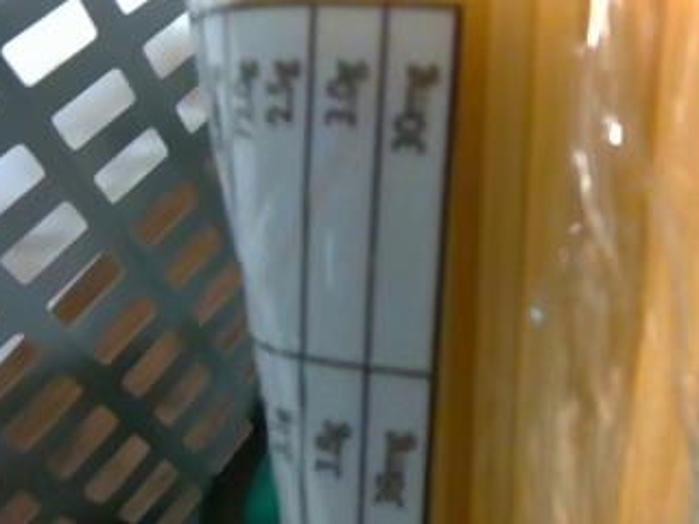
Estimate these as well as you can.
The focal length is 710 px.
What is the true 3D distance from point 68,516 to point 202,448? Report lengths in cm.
5.7

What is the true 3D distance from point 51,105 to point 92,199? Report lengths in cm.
3.0

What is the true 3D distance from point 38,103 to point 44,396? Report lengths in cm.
9.0

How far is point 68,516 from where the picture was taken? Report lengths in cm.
26.1

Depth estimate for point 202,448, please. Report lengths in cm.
30.4

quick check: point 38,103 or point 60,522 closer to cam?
point 38,103

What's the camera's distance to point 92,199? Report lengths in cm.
23.1

